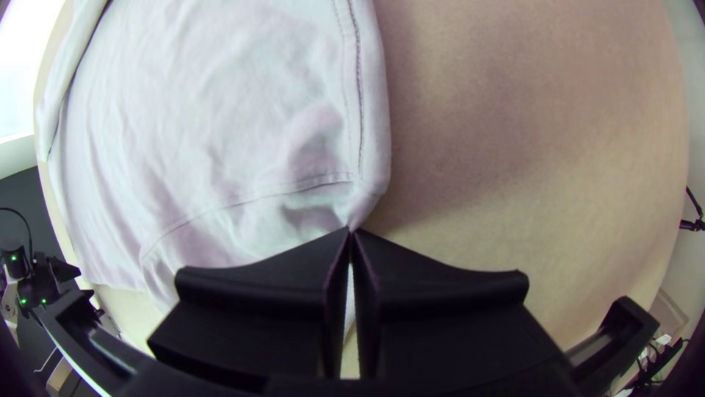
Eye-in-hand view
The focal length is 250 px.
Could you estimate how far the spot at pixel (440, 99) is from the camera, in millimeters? 95 millimeters
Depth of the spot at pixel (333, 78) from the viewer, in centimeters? 9.5 centimeters
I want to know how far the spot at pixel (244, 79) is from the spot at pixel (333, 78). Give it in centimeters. 4.5 centimeters
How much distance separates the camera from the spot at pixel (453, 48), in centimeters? 8.9 centimeters
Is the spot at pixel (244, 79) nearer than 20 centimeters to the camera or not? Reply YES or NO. YES
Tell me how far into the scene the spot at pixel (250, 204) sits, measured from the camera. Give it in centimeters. 11.5 centimeters
